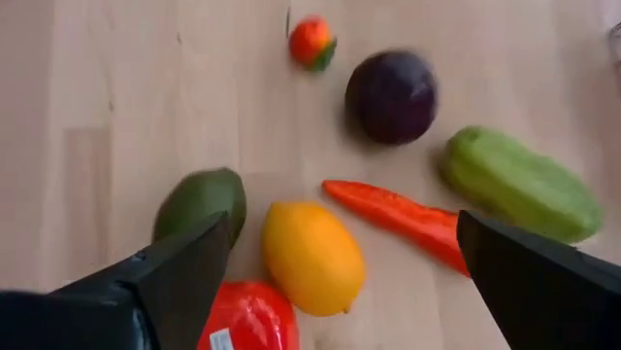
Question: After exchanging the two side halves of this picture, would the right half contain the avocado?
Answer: yes

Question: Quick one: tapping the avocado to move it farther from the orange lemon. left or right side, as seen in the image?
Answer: right

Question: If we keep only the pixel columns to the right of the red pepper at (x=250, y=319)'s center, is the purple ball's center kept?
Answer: yes

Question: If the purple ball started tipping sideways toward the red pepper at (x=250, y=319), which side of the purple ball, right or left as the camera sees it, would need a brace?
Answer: left

